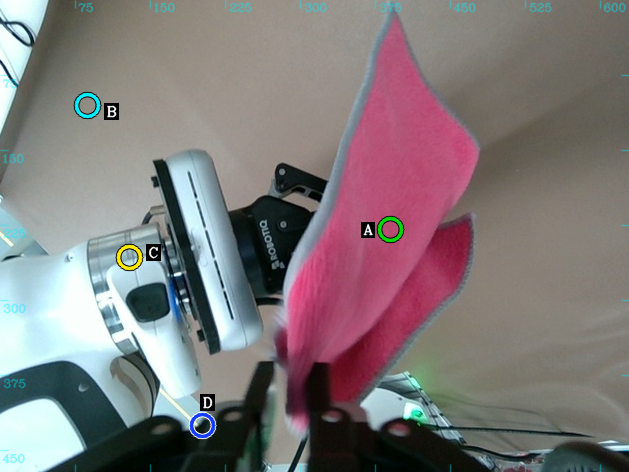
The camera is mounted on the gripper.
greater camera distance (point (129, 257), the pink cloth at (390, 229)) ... Point (129, 257).
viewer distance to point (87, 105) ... 76 centimetres.
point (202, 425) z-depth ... 12 centimetres.
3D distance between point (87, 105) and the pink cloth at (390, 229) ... 79 centimetres.
